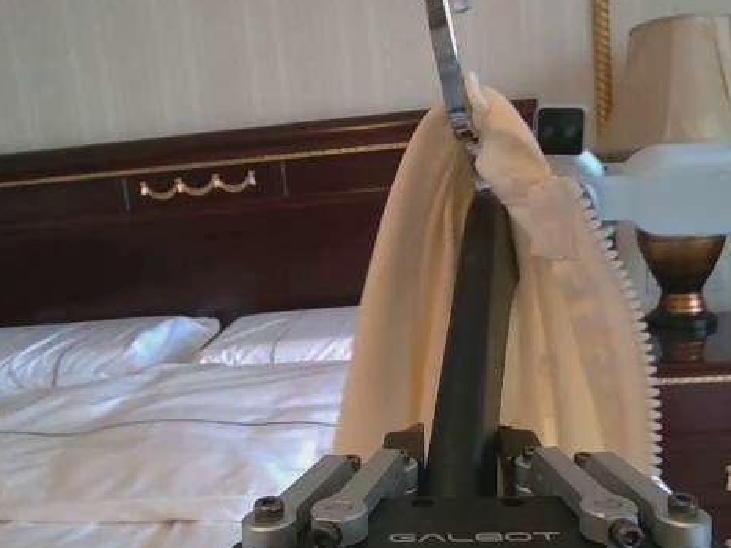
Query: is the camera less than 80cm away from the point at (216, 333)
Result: No
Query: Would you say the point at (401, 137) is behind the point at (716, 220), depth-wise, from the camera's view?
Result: Yes
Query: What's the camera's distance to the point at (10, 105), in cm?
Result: 198cm
